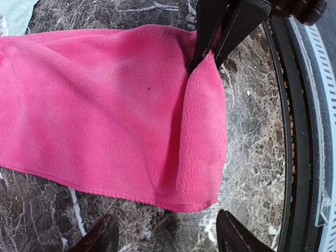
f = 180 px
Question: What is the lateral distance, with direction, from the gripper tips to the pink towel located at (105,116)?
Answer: Just about 4.8 centimeters left.

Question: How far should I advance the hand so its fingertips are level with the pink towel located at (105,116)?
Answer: Still 6.6 centimeters.

